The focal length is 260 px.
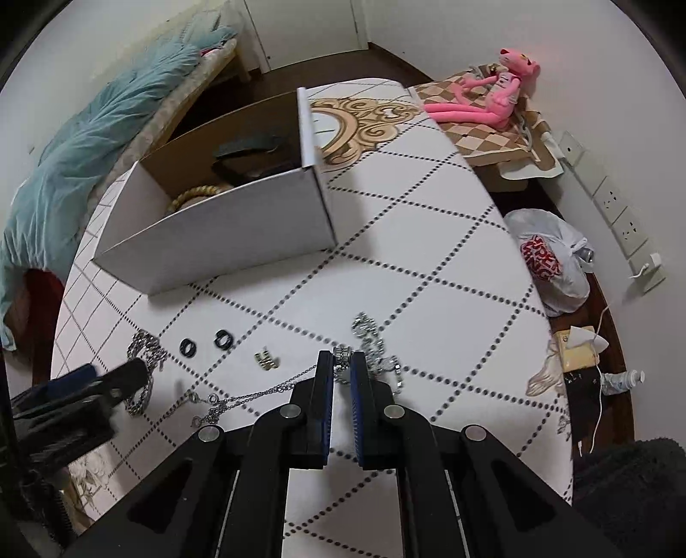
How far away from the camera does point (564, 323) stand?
50.0 cm

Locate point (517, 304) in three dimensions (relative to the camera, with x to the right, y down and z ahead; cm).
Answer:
(11.1, 0.8, 14.0)

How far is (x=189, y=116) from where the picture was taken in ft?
4.89

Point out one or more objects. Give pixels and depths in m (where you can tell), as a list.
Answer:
- chunky silver chain (377, 352)
- small silver ring (342, 356)
- teal blanket (86, 142)
- plastic bag (553, 262): 0.407 m
- pink plush toy (485, 97)
- white cardboard box (223, 232): 0.144 m

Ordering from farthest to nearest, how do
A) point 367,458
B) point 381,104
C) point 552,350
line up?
point 381,104
point 552,350
point 367,458

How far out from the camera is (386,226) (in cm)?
17.9

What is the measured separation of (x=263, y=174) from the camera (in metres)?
0.19

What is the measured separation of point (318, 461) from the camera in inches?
2.44

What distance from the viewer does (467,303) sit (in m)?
0.15

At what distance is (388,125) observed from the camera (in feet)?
0.77

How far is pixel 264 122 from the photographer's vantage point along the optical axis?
18.8cm

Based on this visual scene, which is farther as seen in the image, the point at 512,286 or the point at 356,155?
the point at 356,155

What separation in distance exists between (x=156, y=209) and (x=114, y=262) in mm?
98

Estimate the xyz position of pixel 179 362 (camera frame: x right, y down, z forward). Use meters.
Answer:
(-0.118, 0.052, 0.163)

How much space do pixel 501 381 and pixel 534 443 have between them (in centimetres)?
4.7

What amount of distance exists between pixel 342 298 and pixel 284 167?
0.386 ft

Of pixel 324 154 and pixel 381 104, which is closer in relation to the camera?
pixel 324 154

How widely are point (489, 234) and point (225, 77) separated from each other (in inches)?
99.36
